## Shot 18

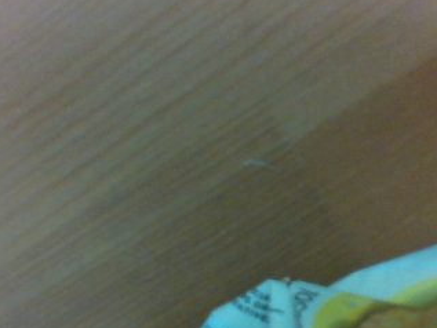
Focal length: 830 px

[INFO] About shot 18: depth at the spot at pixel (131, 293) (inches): 5.3
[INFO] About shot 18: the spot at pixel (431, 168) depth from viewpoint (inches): 5.3
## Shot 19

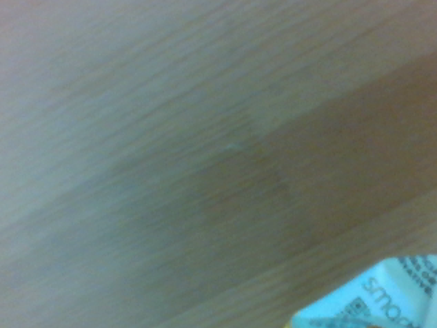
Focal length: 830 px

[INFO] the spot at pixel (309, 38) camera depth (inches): 7.3
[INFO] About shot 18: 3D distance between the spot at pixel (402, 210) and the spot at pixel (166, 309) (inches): 1.6
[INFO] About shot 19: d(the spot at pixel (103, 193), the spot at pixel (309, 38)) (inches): 2.3
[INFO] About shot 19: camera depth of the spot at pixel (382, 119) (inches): 7.4
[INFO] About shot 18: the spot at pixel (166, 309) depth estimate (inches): 5.3
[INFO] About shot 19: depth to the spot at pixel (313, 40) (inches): 7.3
